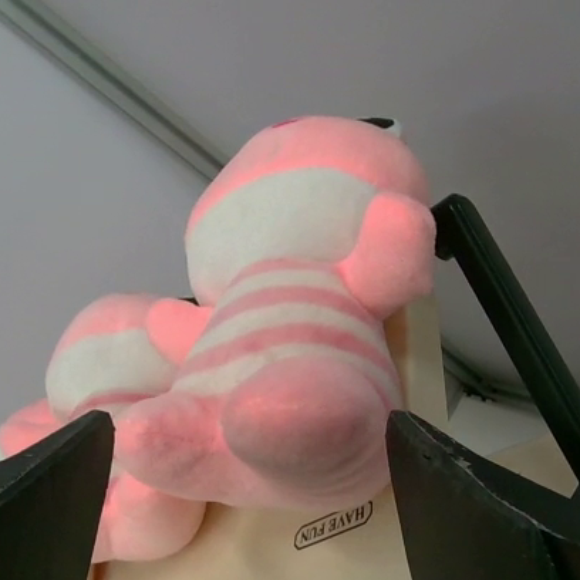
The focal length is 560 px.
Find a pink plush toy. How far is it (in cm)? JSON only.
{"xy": [312, 231], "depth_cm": 19.8}
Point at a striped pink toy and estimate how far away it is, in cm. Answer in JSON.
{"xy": [118, 354], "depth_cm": 30.4}
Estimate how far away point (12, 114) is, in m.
0.549
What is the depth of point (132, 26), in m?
0.498
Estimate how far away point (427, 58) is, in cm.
35.9
